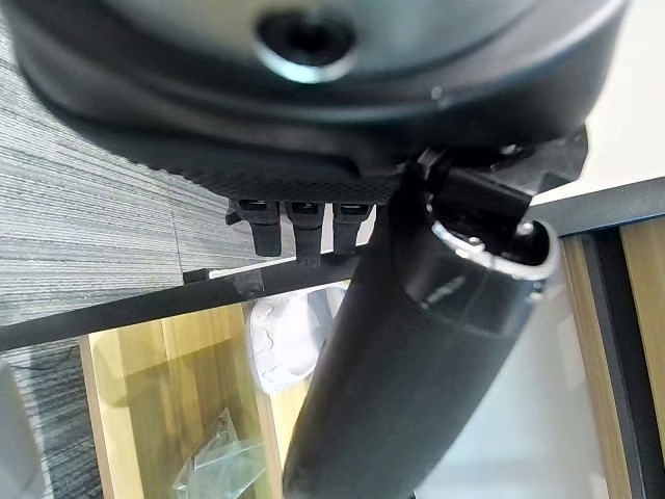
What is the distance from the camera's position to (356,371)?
0.214ft

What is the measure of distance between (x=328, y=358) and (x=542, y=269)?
47 millimetres

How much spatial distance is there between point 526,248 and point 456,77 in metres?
0.03

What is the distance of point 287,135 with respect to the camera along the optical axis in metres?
0.05

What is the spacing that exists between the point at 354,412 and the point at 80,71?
2.86 inches

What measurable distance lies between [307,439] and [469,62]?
85 mm

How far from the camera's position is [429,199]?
56 mm

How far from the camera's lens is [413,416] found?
63 mm

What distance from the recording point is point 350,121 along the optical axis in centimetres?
4.7

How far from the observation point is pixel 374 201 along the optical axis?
0.08 m

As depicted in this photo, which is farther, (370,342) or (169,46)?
(370,342)

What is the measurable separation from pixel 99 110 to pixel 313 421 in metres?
0.07

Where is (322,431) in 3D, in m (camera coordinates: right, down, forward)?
(-0.006, 0.040, 0.073)

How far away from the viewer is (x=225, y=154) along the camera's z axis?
0.05 m

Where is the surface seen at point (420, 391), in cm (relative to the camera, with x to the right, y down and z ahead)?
(1.4, 2.5, 6.1)

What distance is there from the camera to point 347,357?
6.7 cm

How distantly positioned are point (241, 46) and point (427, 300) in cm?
4.7

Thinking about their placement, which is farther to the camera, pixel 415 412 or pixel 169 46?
pixel 415 412

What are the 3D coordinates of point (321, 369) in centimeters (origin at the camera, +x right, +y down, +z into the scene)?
(-0.6, 2.6, 7.6)

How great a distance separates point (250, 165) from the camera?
0.06 meters
